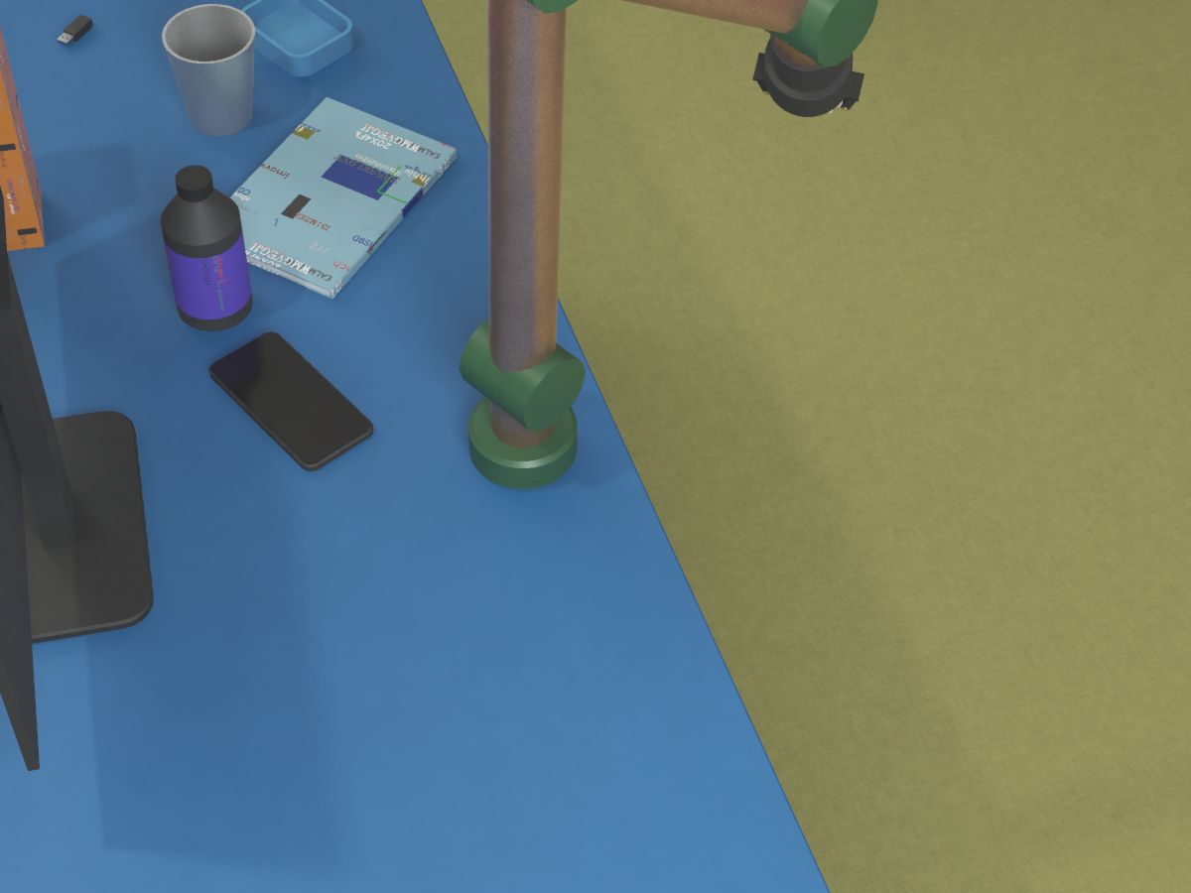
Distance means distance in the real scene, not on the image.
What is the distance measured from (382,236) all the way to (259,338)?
16.1cm

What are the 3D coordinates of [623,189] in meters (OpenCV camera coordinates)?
(0.043, -0.391, 3.259)

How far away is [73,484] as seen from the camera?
1731 millimetres

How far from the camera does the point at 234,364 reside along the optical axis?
182.0 centimetres

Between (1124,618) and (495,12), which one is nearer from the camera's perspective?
(495,12)

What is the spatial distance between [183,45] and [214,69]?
7.4 centimetres

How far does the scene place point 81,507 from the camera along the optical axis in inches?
67.58

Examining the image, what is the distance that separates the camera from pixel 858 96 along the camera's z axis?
172.6cm

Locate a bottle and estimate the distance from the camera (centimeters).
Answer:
(205, 253), 178.2 centimeters

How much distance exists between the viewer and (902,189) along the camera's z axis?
3.271m

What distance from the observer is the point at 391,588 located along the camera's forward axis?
1684 mm

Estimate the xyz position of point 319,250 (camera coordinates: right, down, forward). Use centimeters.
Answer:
(-24.5, -17.4, 190.5)

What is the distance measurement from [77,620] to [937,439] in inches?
62.04

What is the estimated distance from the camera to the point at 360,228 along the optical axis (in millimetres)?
1924

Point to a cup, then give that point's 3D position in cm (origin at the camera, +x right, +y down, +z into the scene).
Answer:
(213,65), at (-34.4, -34.3, 193.3)

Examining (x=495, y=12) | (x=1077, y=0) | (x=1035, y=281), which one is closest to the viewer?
(x=495, y=12)

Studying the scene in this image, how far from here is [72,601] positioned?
1658mm

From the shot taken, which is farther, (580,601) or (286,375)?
(286,375)

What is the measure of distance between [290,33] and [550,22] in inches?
29.69
